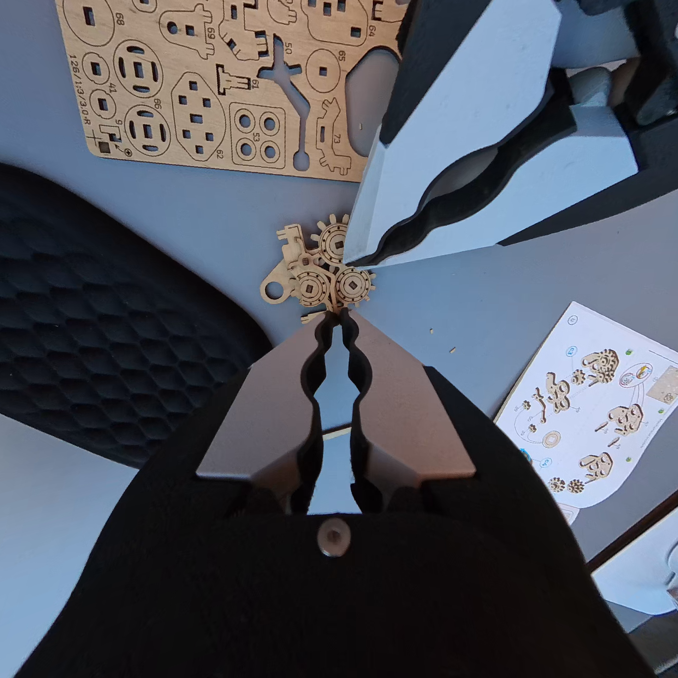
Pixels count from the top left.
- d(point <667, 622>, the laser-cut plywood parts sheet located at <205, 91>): 3970mm
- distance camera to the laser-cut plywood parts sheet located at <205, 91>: 125mm
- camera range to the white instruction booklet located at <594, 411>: 215mm
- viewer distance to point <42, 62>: 118mm
